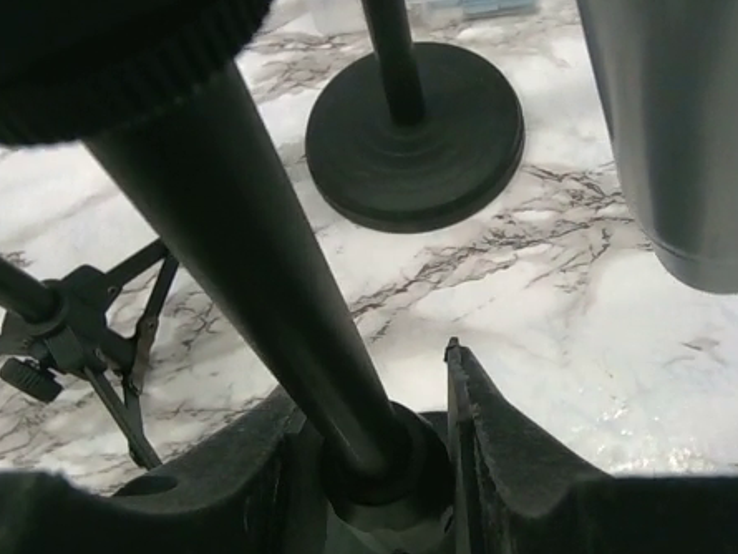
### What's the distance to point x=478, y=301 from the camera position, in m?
about 0.286m

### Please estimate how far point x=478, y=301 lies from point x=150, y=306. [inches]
about 5.7in

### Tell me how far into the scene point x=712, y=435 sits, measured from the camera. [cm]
about 24.1cm

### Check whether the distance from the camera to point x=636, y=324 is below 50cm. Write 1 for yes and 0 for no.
1

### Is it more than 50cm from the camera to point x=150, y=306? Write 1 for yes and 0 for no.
0

